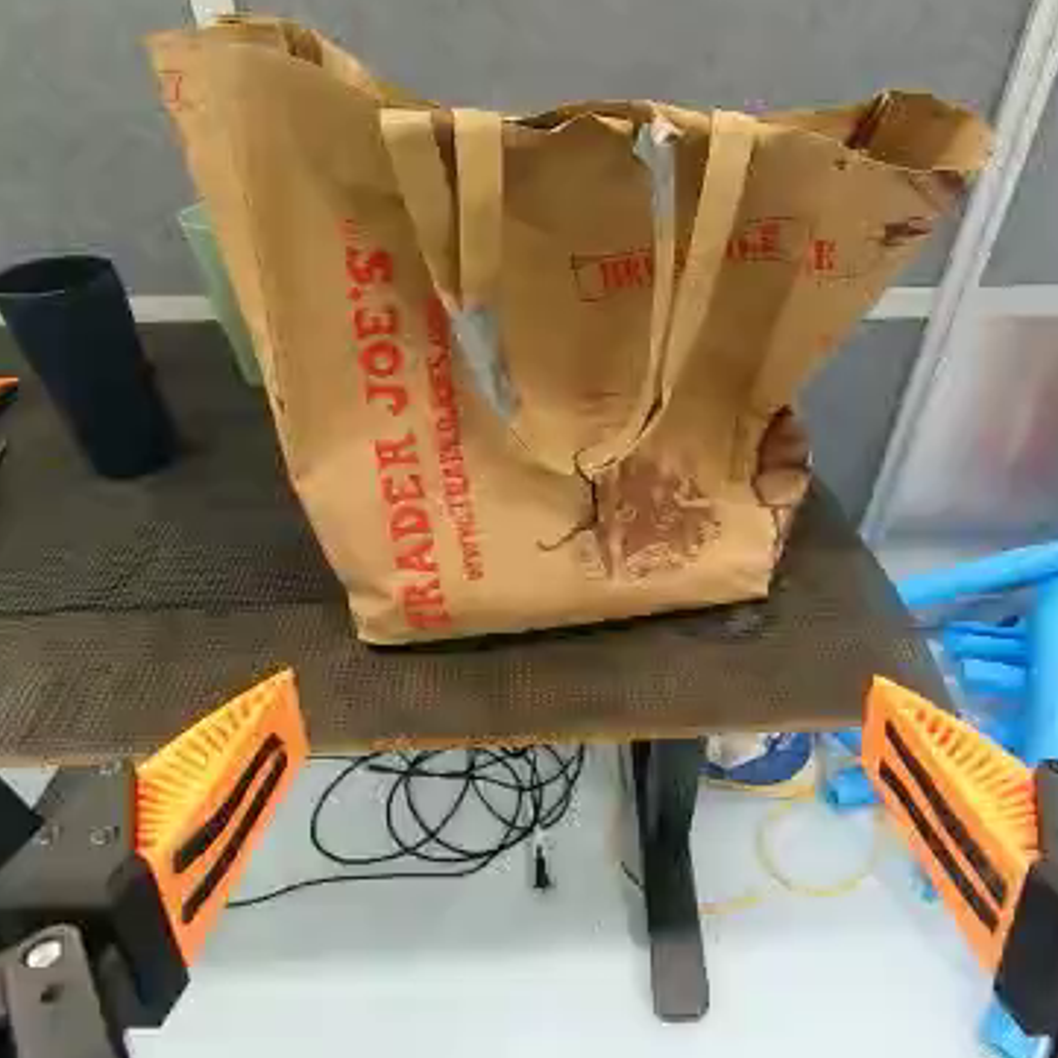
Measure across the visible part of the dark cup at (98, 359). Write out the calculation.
Real span: about 7.9 cm
Edge pixels: (44, 387), (138, 340)
Span in pixels = sqrt((138 - 44)^2 + (387 - 340)^2) = 105 px
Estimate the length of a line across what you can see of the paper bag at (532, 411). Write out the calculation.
Real span: about 28.4 cm
Edge pixels: (507, 629), (568, 108)
Span in pixels = sqrt((568 - 507)^2 + (629 - 108)^2) = 525 px
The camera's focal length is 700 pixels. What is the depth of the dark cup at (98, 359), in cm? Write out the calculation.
Depth = focal length * real span / span in pixels = 700 * 7.9 / 105 = 52.7 cm
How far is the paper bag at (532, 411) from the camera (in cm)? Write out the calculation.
Depth = focal length * real span / span in pixels = 700 * 28.4 / 525 = 37.9 cm
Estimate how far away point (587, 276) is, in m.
0.39
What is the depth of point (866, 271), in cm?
35.6
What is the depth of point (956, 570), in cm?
114.9
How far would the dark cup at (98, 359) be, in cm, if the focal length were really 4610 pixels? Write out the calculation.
Depth = focal length * real span / span in pixels = 4610 * 7.9 / 105 = 346.8 cm
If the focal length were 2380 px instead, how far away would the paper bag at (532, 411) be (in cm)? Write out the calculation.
Depth = focal length * real span / span in pixels = 2380 * 28.4 / 525 = 128.7 cm
